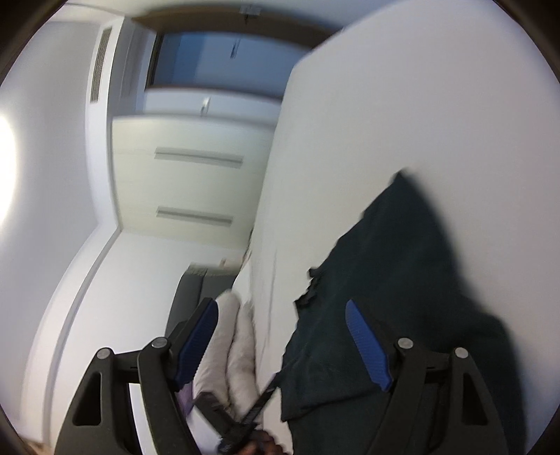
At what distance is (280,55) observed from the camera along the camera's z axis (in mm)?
1958

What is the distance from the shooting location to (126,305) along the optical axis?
1658 mm

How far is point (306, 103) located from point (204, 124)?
5.181 ft

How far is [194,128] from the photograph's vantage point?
1742 mm

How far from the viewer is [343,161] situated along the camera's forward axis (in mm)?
291

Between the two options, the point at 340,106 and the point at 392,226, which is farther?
the point at 340,106

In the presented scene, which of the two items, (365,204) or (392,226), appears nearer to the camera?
(392,226)

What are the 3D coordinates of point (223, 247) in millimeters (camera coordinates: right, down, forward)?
(-745, 114, 2715)

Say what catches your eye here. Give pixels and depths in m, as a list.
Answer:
- sweater (420,279): 0.125 m

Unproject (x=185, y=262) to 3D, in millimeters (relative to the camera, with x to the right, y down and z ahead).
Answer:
(-1113, 274, 2330)

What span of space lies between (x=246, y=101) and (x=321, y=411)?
2503 mm

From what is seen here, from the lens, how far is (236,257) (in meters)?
2.67

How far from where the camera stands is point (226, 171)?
2094mm

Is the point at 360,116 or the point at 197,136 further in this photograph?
the point at 197,136

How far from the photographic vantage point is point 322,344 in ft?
0.85

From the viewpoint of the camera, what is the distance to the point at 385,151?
191 millimetres

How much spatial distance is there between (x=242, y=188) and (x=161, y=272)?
4.273 feet

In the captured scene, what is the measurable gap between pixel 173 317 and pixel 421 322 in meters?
1.98
